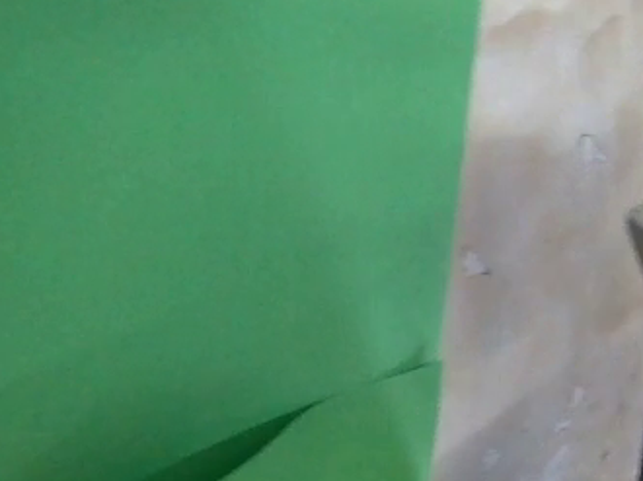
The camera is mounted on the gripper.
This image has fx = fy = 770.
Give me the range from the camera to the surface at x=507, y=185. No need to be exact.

About 16 centimetres

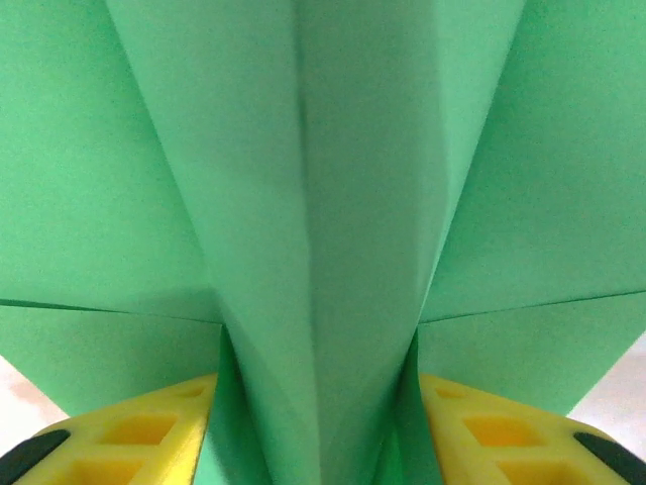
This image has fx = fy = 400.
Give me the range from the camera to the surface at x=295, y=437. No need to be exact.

About 8 centimetres

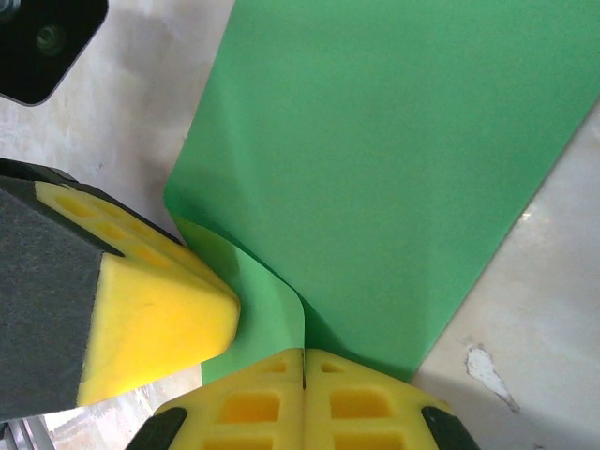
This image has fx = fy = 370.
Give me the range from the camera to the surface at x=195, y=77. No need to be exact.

About 13 centimetres

